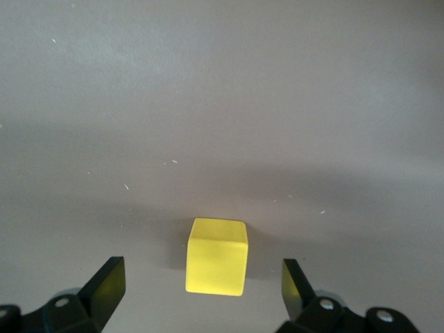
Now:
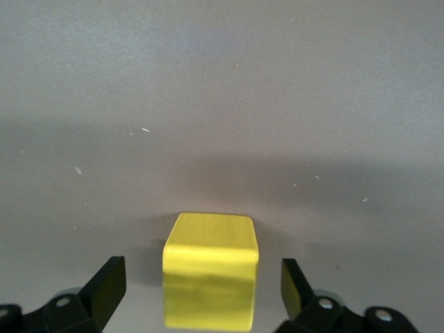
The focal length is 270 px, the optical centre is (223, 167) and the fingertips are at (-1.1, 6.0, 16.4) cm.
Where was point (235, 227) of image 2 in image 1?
[233, 229]
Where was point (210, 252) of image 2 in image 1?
[217, 244]
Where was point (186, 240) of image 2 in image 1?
[202, 236]
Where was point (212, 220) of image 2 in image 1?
[218, 223]
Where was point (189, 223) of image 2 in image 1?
[203, 224]
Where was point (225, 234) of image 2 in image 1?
[226, 233]
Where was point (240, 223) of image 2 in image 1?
[236, 226]
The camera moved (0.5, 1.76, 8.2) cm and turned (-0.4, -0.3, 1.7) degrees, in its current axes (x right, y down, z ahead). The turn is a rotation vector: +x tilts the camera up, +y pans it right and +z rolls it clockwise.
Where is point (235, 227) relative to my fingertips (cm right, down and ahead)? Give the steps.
Same point in image 1: (233, 229)
Lens distortion: small
Corrected for the turn = (233, 229) rotated by (0.4, 0.3, -1.7) degrees = (236, 227)
Shift in x = 236 - 235 = 1 px, too small to triangulate
Estimated depth ≈ 16.8 cm
Right of the camera = (x - centre x) * depth / focal length = (235 - 223) * 16.8 / 270 = 0.7 cm
Down from the camera = (y - centre y) * depth / focal length = (227 - 167) * 16.8 / 270 = 3.7 cm
Offset = (right, down, depth) - fingertips = (0.7, 3.7, 16.8) - (-1.1, 6.0, 16.4) = (1.8, -2.3, 0.4) cm
Between the fingers? no
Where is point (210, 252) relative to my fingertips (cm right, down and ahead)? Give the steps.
Same point in image 1: (217, 244)
Lens distortion: small
Corrected for the turn = (217, 244) rotated by (0.4, 0.3, -1.7) degrees = (221, 242)
Shift in x = 221 - 210 = 11 px
Pixels from centre = 221 - 223 = -2 px
Depth = (focal length * move right - pixels from centre * move ahead) / shift = (270 * 0.5 - (-2) * 8.2) / 11 = (135 - (-16.4)) / 11 = 151.4 / 11 = 13.8 cm
Right of the camera = (x - centre x) * depth / focal length = (210 - 223) * 13.8 / 270 = -0.7 cm
Down from the camera = (y - centre y) * depth / focal length = (252 - 167) * 13.8 / 270 = 4.3 cm
Offset = (right, down, depth) - fingertips = (-0.7, 4.3, 13.8) - (-1.1, 6.0, 16.4) = (0.4, -1.7, -2.6) cm
Between the fingers? no
